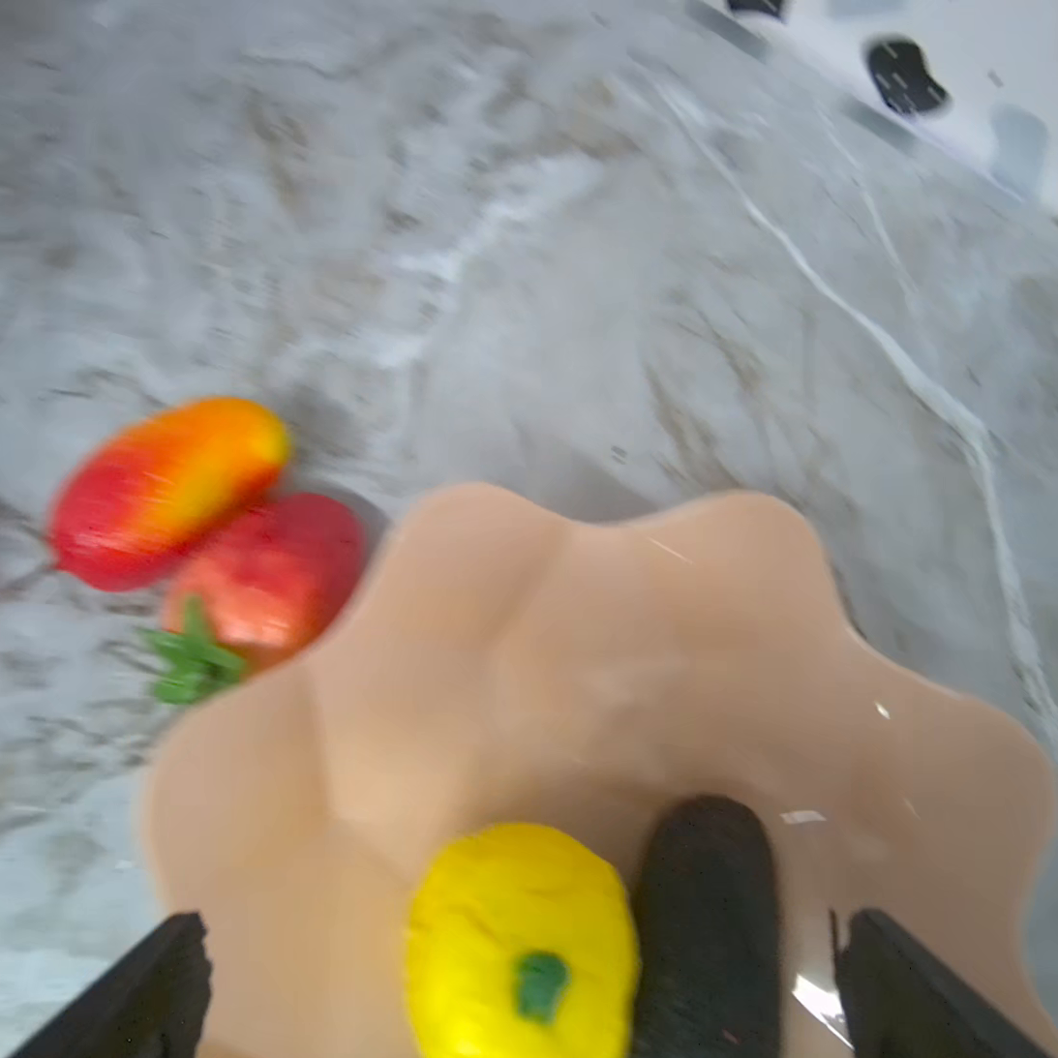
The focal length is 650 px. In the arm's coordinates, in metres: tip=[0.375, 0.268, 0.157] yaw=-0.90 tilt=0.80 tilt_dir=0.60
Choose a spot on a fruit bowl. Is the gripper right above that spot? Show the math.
Fruit bowl: pixel (551, 671)
Going straight down, the gripper lands at: (509, 895)
Gap right in the picture: about 0.015 m
Gap up in the picture: about 0.062 m
Picture right, in the arm's axes = (cos(yaw), sin(yaw)) = (cos(-0.90), sin(-0.90)) = (0.622, -0.783)
Picture up, in the arm's axes = (-sin(yaw), cos(yaw)) = (0.783, 0.622)
Move = gap right * picture right + gap up * picture up = 0.015 * (0.622, -0.783) + 0.062 * (0.783, 0.622) = (0.058, 0.027) m
Goal = tip + move = (0.375, 0.268) + (0.058, 0.027) = (0.433, 0.295) m
Length of the move = sqrt(0.058^2 + 0.027^2) = 0.064 m
Lined up (within 0.02 m)? 0.064 >= 0.02, so no
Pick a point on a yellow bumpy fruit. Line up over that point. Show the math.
Yellow bumpy fruit: pixel (518, 929)
Going straight down, the gripper lands at: (509, 895)
Gap right in the picture: about 0.002 m
Gap up in the picture: about -0.007 m
Picture right, in the arm's axes = (cos(yaw), sin(yaw)) = (cos(-0.90), sin(-0.90)) = (0.622, -0.783)
Picture up, in the arm's axes = (-sin(yaw), cos(yaw)) = (0.783, 0.622)
Move = gap right * picture right + gap up * picture up = 0.002 * (0.622, -0.783) + (-0.007) * (0.783, 0.622) = (-0.004, -0.006) m
Goal = tip + move = (0.375, 0.268) + (-0.004, -0.006) = (0.371, 0.262) m
Length of the move = sqrt((-0.004)^2 + (-0.006)^2) = 0.007 m
Already lined up (within 0.02 m)? 0.007 < 0.02, so yes
